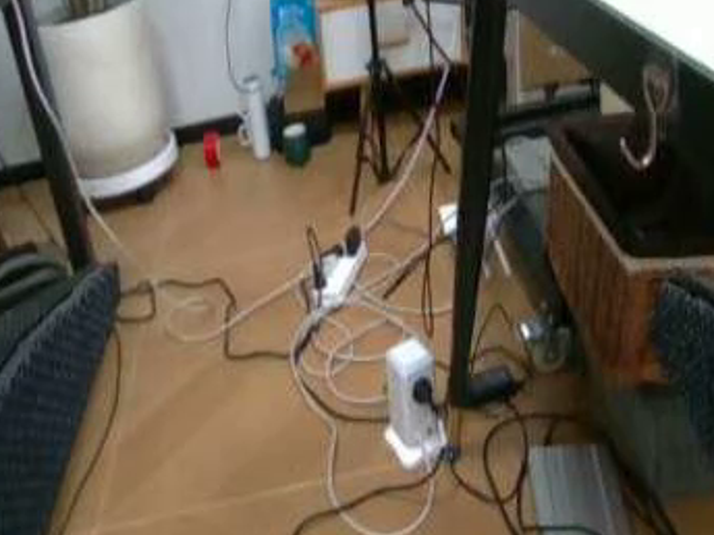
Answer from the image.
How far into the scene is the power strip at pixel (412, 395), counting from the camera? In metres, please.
1.2

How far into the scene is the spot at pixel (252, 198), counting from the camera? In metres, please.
2.2

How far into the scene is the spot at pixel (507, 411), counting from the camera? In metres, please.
1.3

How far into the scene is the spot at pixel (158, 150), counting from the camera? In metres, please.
2.4

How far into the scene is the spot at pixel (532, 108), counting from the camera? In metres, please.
2.1

